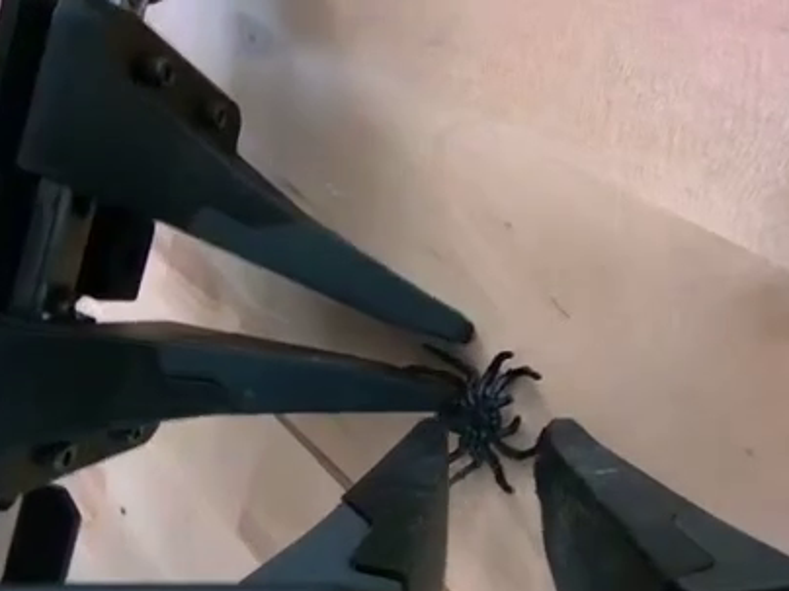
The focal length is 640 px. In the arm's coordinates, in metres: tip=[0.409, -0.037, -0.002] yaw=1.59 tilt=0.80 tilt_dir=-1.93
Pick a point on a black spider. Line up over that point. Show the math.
Black spider: pixel (489, 414)
Spot straight below the gripper: (507, 456)
Offset right in the picture: about -0.002 m
Offset up in the picture: about 0.007 m
Picture right, in the arm's axes = (cos(yaw), sin(yaw)) = (cos(1.59), sin(1.59)) = (-0.019, 1.000)
Picture up, in the arm's axes = (-sin(yaw), cos(yaw)) = (-1.000, -0.019)
Move = offset right * picture right + offset up * picture up = -0.002 * (-0.019, 1.000) + 0.007 * (-1.000, -0.019) = (-0.007, -0.002) m
Target = tip + move = (0.409, -0.037) + (-0.007, -0.002) = (0.402, -0.039) m
Distance to move = sqrt((-0.007)^2 + (-0.002)^2) = 0.007 m
Already lined up (within 0.02 m)? 0.007 < 0.02, so yes
